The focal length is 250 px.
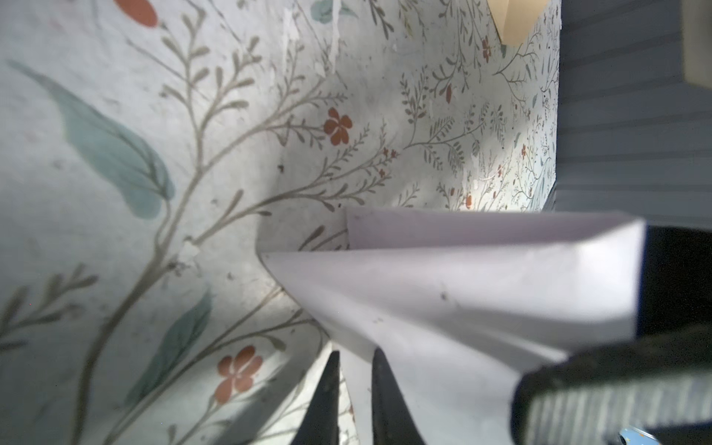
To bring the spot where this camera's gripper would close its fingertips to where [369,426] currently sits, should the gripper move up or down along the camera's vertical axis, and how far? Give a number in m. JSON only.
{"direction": "down", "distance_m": 0.038}

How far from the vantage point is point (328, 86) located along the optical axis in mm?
95

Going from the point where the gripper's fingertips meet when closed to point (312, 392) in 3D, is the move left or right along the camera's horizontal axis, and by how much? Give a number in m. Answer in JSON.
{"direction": "left", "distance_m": 0.017}

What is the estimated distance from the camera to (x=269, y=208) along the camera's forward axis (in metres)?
0.082

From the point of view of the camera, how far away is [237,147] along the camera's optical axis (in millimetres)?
74

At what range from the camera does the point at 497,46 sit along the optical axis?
0.219 metres

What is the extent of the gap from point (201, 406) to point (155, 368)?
1.8 centimetres

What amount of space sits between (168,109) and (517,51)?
0.324 metres

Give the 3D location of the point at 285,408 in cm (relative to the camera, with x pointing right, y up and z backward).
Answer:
(-2.6, -6.5, -9.3)

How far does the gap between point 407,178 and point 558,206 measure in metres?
0.607

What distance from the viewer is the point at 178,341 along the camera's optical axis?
0.067m

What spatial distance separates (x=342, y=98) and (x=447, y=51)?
0.324 feet

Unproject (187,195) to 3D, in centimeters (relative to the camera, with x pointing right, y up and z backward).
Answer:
(-4.4, 0.7, -6.6)

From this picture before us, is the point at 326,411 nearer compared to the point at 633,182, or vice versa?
the point at 326,411

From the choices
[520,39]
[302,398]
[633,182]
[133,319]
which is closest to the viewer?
[133,319]

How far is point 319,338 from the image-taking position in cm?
10.2

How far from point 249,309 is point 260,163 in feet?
0.144

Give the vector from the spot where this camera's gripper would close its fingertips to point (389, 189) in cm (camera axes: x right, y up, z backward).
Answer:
(1.8, 6.7, -3.3)

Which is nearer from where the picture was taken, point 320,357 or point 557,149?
point 320,357

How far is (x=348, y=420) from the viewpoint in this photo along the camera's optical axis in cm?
12.0

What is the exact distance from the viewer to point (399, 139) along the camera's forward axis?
129 millimetres

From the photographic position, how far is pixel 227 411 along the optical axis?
0.256 ft

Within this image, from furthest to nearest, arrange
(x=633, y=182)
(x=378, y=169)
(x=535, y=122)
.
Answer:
1. (x=633, y=182)
2. (x=535, y=122)
3. (x=378, y=169)

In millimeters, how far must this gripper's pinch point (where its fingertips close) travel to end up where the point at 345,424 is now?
46

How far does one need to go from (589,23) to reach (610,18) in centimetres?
2.6

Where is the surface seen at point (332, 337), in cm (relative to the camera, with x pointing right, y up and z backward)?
(-1.0, -4.4, -10.3)

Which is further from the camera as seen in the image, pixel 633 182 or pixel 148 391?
pixel 633 182
